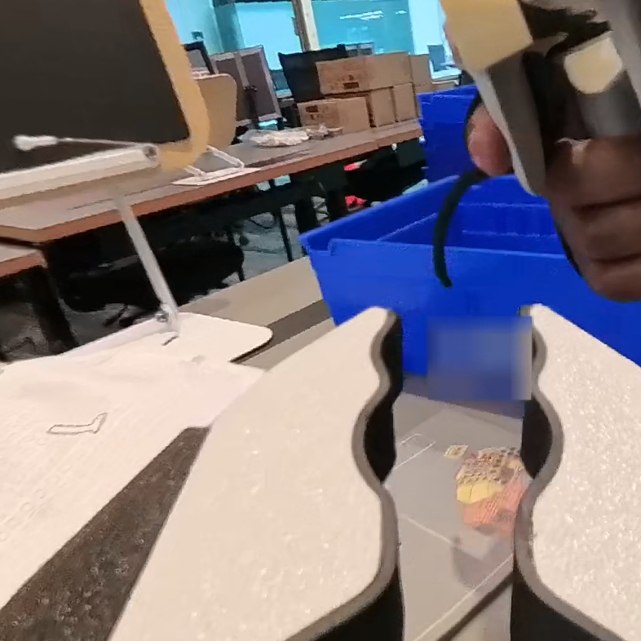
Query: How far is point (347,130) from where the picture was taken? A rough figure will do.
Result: Maybe 283 cm.
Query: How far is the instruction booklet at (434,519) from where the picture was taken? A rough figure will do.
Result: Maybe 32 cm.
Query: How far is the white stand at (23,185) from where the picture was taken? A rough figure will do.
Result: Maybe 56 cm.
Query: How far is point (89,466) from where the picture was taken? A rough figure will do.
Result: Maybe 39 cm.
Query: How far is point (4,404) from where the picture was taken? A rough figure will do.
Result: Maybe 46 cm.
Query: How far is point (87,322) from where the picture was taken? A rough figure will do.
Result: Maybe 295 cm.
